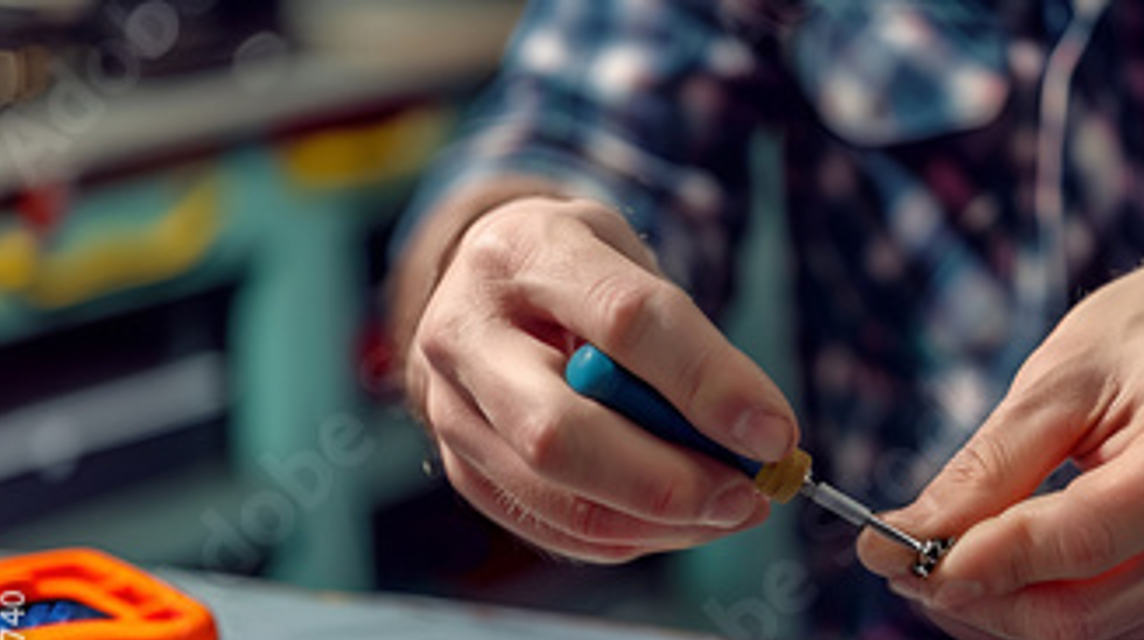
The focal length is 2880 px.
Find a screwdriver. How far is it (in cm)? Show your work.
Pixel: (767, 477)
Edge pixels: (568, 361), (942, 557)
Size in pixels = sqrt((942 - 568)**2 + (557 - 361)**2) = 422 px
Real size ~ 13.1 cm
Depth = focal length * real size / size in pixels = 2880 * 13.1 / 422 = 89.4 cm
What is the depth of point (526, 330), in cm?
96.0
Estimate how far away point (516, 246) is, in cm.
97.0
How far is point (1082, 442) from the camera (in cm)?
90.0
